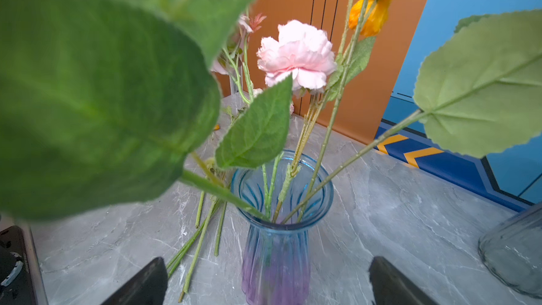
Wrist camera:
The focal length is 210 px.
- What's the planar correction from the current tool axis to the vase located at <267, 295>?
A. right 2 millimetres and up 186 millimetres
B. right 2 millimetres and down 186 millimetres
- B
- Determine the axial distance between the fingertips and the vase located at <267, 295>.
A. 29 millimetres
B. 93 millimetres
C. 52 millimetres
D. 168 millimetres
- B
